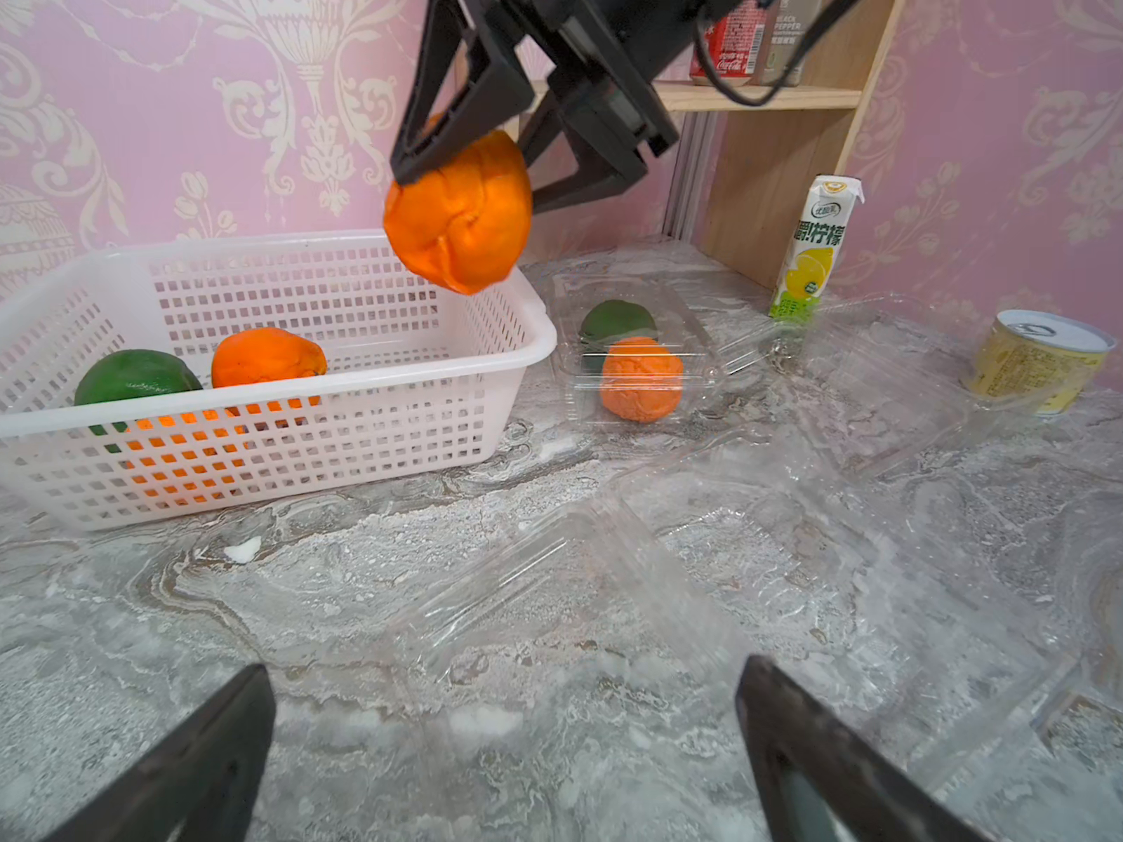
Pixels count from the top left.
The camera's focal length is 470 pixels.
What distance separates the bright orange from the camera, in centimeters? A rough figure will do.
~37cm
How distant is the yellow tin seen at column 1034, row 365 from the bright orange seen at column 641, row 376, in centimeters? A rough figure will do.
~35cm
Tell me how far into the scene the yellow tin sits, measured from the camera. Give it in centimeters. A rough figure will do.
~40cm
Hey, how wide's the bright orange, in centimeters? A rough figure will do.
~6cm
